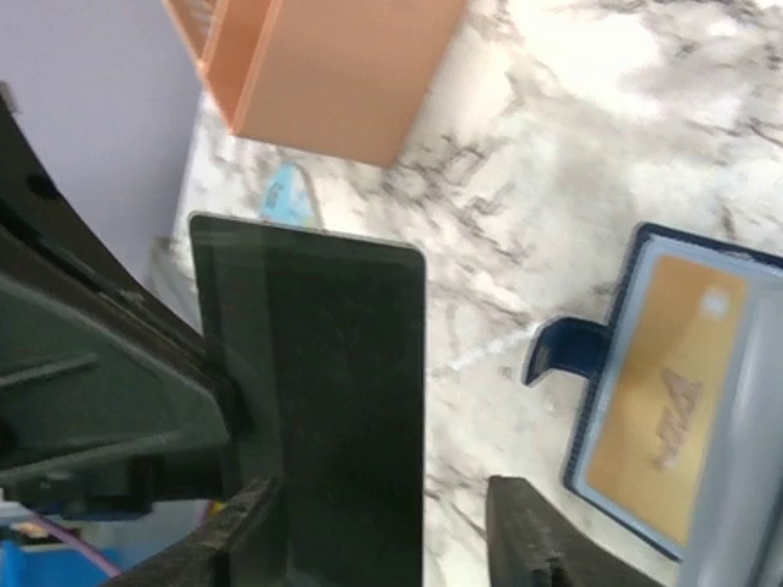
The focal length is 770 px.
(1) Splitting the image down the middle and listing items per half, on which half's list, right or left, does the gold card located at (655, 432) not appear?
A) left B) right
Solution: A
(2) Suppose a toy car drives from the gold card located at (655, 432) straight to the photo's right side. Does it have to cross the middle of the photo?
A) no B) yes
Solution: A
